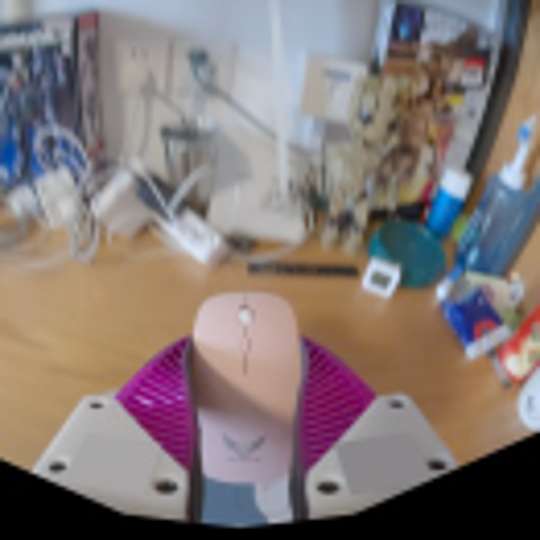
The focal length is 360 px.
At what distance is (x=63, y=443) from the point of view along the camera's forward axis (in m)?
0.077

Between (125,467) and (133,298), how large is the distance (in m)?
0.377

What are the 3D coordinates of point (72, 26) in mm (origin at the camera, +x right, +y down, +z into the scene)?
(-260, -310, 340)

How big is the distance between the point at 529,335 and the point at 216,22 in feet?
1.997

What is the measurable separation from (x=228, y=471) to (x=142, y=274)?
34.2cm

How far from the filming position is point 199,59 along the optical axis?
454 mm

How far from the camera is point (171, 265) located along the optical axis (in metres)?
0.475

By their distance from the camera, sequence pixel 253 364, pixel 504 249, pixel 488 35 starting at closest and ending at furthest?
pixel 253 364 < pixel 488 35 < pixel 504 249

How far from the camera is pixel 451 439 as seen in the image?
13.23 inches

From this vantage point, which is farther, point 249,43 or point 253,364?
point 249,43

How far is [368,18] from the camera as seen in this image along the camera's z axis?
16.74 inches

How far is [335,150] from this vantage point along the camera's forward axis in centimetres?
46.5

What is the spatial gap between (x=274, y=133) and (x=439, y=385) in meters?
0.442

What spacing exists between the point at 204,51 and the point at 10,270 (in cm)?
42.8

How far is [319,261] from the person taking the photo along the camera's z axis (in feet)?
1.717

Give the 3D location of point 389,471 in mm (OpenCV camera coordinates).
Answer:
(30, 51, 74)

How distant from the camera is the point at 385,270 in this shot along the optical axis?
47.0cm

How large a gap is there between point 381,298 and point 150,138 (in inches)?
17.40

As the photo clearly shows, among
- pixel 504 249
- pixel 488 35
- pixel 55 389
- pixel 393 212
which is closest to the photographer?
pixel 55 389

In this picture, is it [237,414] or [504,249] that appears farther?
[504,249]

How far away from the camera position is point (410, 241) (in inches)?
21.29

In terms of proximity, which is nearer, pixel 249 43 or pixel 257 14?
pixel 257 14

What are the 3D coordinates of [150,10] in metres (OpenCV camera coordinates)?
(-0.170, -0.368, 0.399)
